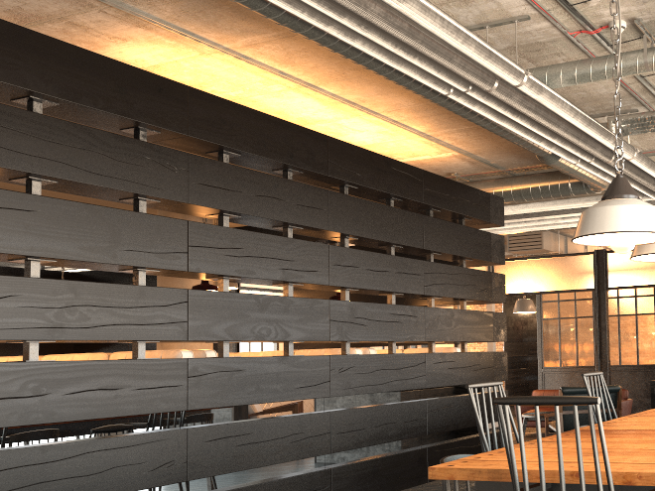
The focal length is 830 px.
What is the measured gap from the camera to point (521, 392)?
1871 centimetres

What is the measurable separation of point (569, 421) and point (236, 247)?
5.02 m

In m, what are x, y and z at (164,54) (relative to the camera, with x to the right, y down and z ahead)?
(-0.95, -1.18, 5.74)

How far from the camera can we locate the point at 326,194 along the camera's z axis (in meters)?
6.05

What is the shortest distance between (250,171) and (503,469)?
3.30 meters

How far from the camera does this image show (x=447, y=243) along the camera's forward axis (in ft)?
23.9

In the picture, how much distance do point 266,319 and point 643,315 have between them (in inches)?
353

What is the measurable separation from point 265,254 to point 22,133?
62.7 inches

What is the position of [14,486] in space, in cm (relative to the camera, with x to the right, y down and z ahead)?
(-133, 108, 417)

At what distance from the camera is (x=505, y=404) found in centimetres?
244

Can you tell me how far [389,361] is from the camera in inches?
254

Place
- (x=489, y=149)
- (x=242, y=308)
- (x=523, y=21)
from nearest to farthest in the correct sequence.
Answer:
(x=523, y=21)
(x=242, y=308)
(x=489, y=149)

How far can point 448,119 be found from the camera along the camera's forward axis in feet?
22.5

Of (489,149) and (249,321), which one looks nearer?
(249,321)

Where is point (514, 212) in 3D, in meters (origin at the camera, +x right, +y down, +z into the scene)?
(2.00, -0.38, 8.97)

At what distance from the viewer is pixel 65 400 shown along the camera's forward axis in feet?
14.5

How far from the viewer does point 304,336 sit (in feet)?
18.8

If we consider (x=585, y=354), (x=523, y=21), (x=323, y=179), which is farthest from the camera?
(x=585, y=354)

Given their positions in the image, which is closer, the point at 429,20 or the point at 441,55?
the point at 429,20

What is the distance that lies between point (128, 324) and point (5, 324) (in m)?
0.63

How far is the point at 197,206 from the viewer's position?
17.1ft

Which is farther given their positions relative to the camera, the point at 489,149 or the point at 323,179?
the point at 489,149

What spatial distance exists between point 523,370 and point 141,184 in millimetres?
15361
